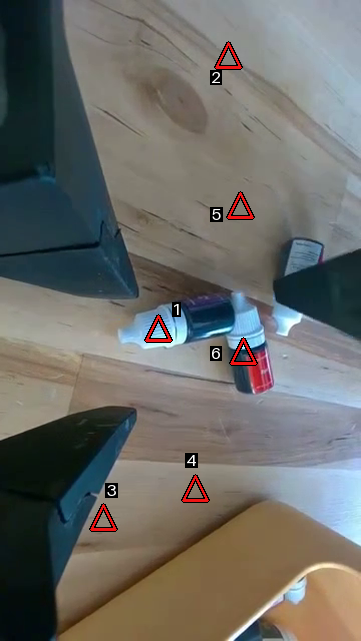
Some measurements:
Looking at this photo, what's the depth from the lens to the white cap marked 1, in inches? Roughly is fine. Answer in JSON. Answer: {"answer_in": 5}
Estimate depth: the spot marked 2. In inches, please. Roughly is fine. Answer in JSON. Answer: {"answer_in": 5}
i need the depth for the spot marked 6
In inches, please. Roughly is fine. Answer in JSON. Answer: {"answer_in": 6}
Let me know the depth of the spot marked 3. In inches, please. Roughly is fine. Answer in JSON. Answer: {"answer_in": 6}
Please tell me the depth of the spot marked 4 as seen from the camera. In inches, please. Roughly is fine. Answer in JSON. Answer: {"answer_in": 7}
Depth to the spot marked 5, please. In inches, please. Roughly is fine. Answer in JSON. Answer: {"answer_in": 6}
